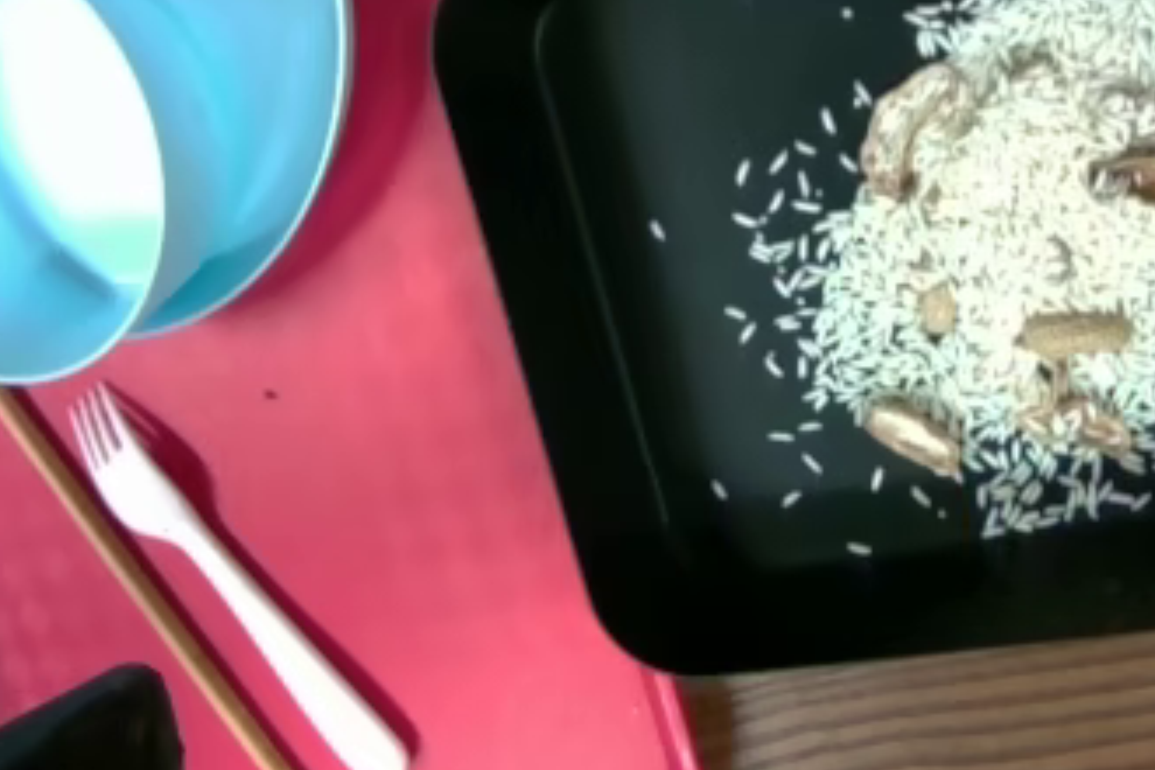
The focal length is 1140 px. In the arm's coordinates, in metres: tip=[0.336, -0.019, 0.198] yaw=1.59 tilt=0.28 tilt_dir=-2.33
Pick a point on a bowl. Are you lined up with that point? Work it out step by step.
Bowl: at (5, 208)
Going straight down, the gripper lands at: (886, 266)
Gap right in the image ≈ -0.262 m
Gap up in the image ≈ 0.006 m
Image right, in the arm's axes = (cos(yaw), sin(yaw)) = (cos(1.59), sin(1.59)) = (-0.019, 1.000)
Image up, in the arm's axes = (-sin(yaw), cos(yaw)) = (-1.000, -0.019)
Move = gap right × image right + gap up × image up = -0.262 × (-0.019, 1.000) + 0.006 × (-1.000, -0.019) = (-0.001, -0.262) m
New position = tip + move = (0.336, -0.019) + (-0.001, -0.262) = (0.335, -0.281) m
Distance to move = √((-0.001)² + (-0.262)²) = 0.262 m
Lined up (within 0.02 m)? 0.262 ≥ 0.02, so no
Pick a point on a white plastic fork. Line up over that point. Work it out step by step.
White plastic fork: at (152, 509)
Going straight down, the gripper lands at: (886, 266)
Gap right in the image ≈ -0.224 m
Gap up in the image ≈ -0.088 m
Image right, in the arm's axes = (cos(yaw), sin(yaw)) = (cos(1.59), sin(1.59)) = (-0.019, 1.000)
Image up, in the arm's axes = (-sin(yaw), cos(yaw)) = (-1.000, -0.019)
Move = gap right × image right + gap up × image up = -0.224 × (-0.019, 1.000) + (-0.088) × (-1.000, -0.019) = (0.092, -0.222) m
New position = tip + move = (0.336, -0.019) + (0.092, -0.222) = (0.428, -0.241) m
Distance to move = √(0.092² + (-0.222)²) = 0.240 m
Lined up before the move (within 0.02 m)? 0.240 ≥ 0.02, so no
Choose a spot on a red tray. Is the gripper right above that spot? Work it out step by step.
Red tray: at (348, 404)
Going straight down, the gripper lands at: (886, 266)
Gap right in the image ≈ -0.157 m
Gap up in the image ≈ -0.050 m
Image right, in the arm's axes = (cos(yaw), sin(yaw)) = (cos(1.59), sin(1.59)) = (-0.019, 1.000)
Image up, in the arm's axes = (-sin(yaw), cos(yaw)) = (-1.000, -0.019)
Move = gap right × image right + gap up × image up = -0.157 × (-0.019, 1.000) + (-0.050) × (-1.000, -0.019) = (0.053, -0.156) m
New position = tip + move = (0.336, -0.019) + (0.053, -0.156) = (0.389, -0.175) m
Distance to move = √(0.053² + (-0.156)²) = 0.165 m
Lined up (within 0.02 m)? 0.165 ≥ 0.02, so no
